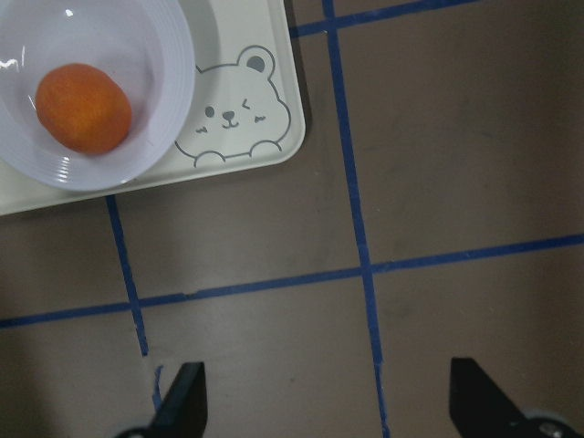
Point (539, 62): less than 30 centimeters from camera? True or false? false
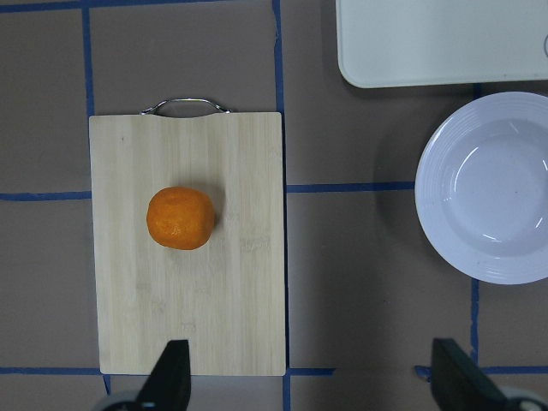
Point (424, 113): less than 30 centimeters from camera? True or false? false
